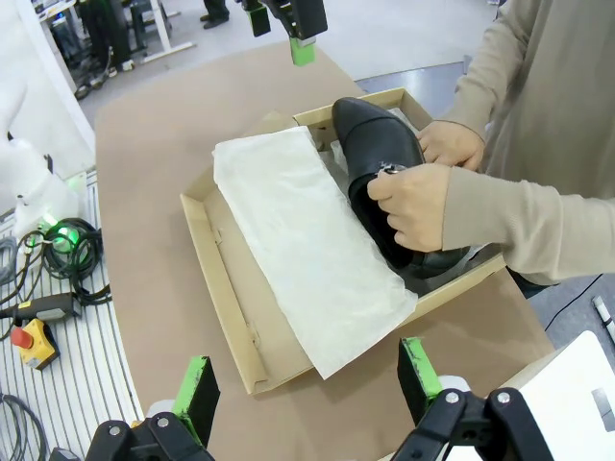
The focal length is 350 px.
**Question:** Please estimate how far the spot at (342, 15) lies from the spot at (49, 327). [m] Round it. Answer in JSON.
**Answer:** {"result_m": 2.73}

**Question:** Checking: how far is the spot at (335, 384) from my camera right now (m)? Round it. Answer in JSON.
**Answer:** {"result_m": 0.42}

**Question:** In this image, which is closer: the spot at (342, 15) or the spot at (303, 384)? Answer in JSON.
**Answer:** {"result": "spot at (303, 384)"}

**Question:** Estimate the distance that separates the spot at (335, 384) and the spot at (93, 393). [m] Round it. Answer in JSON.
**Answer:** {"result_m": 0.41}

**Question:** Give me the range from the camera to the spot at (126, 119). [m] Round it. Answer in JSON.
**Answer:** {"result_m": 0.75}

**Question:** Say how far the spot at (388, 46) is from the spot at (126, 119). [m] Round it. Answer in JSON.
**Answer:** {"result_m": 1.91}

**Question:** In terms of distance to the camera, which is greater: the spot at (388, 46) or the spot at (93, 393)? Answer in JSON.
**Answer:** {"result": "spot at (388, 46)"}

